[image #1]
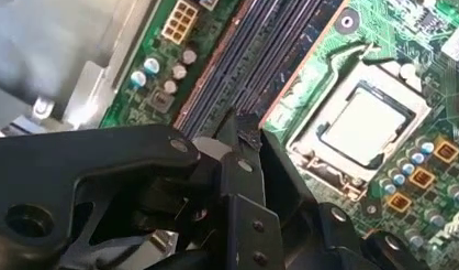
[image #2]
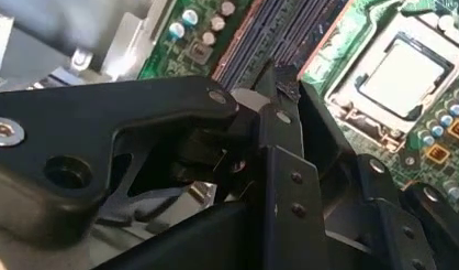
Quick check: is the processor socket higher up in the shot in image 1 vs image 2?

no

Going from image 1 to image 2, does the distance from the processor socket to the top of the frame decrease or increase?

decrease

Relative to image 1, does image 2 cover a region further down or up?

down

